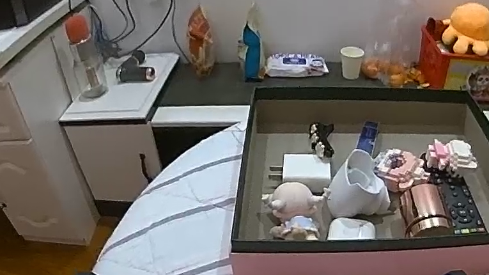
<question>Suppose a robot must pull the white jug, not push it, so it lines up with the image centre. Which side of the white jug should the gripper hold, right or left?</question>
<answer>left</answer>
<question>To spot the white jug near the beginning of an edge-to-edge sweep of the photo, should the sweep begin at the left or right edge?</question>
<answer>right</answer>
